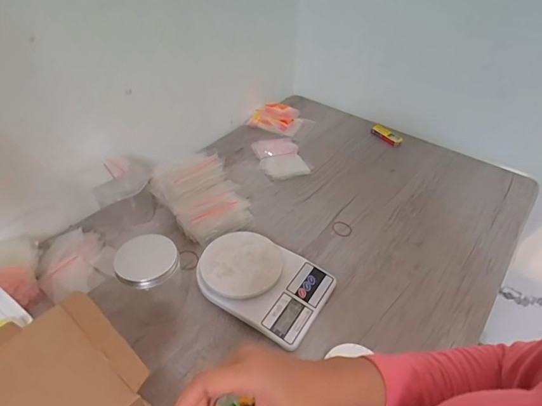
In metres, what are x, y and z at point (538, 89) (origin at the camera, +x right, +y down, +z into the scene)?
(0.494, -0.210, 0.695)

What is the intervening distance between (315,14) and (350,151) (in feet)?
1.34

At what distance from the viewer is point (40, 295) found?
1.985ft

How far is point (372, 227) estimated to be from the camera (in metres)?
0.77

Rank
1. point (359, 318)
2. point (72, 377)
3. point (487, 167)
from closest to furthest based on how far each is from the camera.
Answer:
1. point (72, 377)
2. point (359, 318)
3. point (487, 167)

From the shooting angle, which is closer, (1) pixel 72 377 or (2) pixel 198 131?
(1) pixel 72 377

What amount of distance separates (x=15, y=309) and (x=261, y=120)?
69.5cm

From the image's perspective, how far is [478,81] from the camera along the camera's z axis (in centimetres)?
66.2

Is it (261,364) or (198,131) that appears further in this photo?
(198,131)

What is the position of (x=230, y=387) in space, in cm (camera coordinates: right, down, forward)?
(-2.9, 13.0, 26.5)

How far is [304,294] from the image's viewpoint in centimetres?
61.4

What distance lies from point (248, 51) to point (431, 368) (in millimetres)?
690

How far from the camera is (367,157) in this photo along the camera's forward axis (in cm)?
92.8

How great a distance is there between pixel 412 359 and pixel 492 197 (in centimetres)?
65.9

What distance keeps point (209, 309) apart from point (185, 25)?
22.90 inches

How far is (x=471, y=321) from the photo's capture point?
2.008 feet

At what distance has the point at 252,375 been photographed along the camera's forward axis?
0.877ft

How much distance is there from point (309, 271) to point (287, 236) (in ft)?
0.35

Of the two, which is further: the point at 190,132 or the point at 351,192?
the point at 190,132

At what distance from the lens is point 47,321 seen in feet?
1.56

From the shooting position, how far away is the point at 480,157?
98.1 centimetres

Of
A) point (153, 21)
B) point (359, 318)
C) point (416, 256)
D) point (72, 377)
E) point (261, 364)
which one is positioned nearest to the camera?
point (261, 364)

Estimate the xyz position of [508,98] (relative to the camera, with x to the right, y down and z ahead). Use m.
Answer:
(0.464, -0.204, 0.735)
